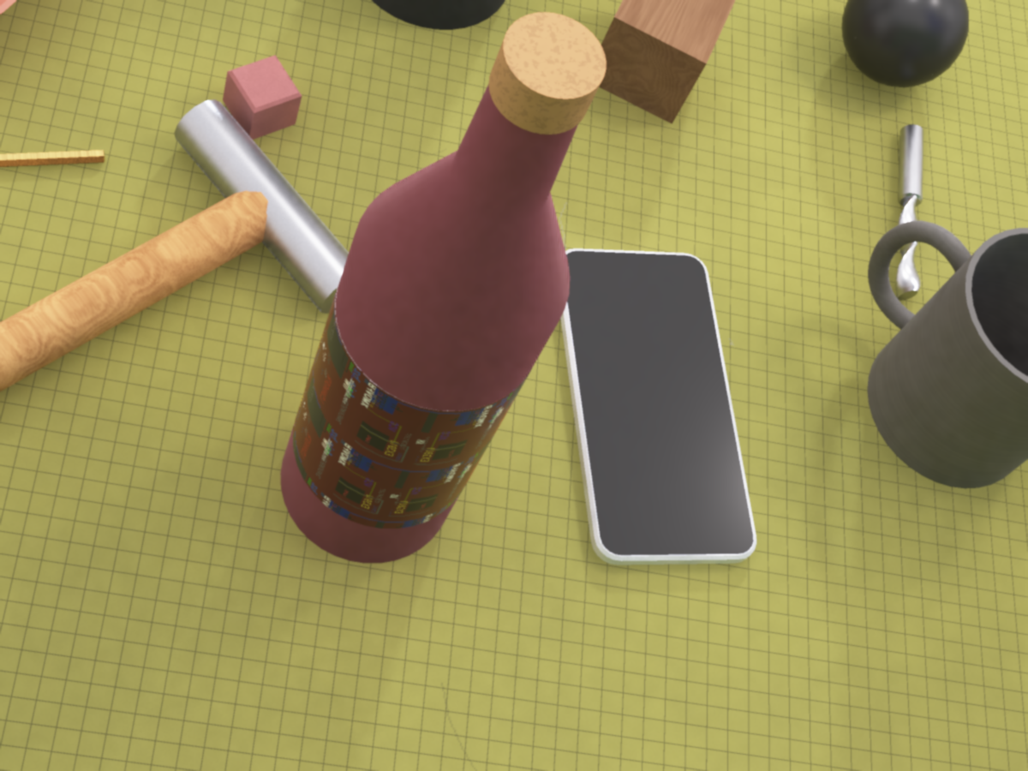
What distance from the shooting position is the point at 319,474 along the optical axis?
0.65 m

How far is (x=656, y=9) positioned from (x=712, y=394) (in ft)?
0.65

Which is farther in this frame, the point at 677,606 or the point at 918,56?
the point at 918,56

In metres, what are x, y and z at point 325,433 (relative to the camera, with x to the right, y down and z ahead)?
(-0.071, 0.018, 0.625)

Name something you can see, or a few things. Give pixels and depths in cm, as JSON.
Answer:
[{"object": "block", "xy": [660, 50], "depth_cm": 81.6}]

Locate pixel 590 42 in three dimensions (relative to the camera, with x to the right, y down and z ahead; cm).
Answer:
(2.2, -9.7, 46.6)

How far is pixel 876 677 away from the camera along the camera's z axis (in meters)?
0.74

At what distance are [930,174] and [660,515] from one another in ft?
0.90

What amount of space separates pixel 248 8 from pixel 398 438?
1.043 feet

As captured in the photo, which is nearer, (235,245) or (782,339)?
(235,245)

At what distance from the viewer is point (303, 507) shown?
0.68 m

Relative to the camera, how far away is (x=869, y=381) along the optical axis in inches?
31.86

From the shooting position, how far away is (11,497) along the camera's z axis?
676mm

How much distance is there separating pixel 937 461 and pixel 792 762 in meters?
0.17

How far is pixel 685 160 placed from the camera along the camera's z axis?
2.776ft

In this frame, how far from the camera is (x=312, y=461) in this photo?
651 millimetres

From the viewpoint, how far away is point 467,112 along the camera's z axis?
0.82 m

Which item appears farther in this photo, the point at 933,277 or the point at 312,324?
the point at 933,277
